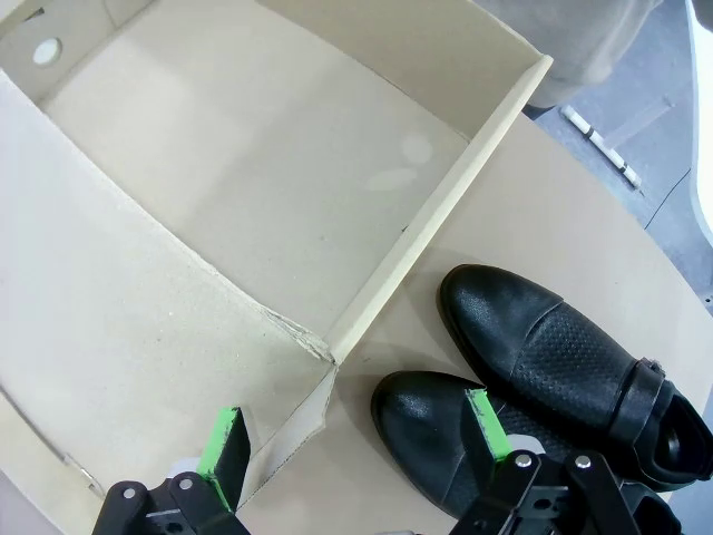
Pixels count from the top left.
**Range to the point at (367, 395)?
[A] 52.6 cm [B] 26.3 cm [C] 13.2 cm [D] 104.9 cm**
[B]

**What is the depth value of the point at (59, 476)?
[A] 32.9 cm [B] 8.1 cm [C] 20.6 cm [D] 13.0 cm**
[C]

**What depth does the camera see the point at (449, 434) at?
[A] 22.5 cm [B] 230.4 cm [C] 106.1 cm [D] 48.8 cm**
[A]

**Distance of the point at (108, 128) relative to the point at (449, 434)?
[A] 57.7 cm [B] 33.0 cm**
[B]

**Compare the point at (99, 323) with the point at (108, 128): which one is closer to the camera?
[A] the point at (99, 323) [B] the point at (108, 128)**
[A]

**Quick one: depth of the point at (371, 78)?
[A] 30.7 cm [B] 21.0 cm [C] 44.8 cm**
[A]

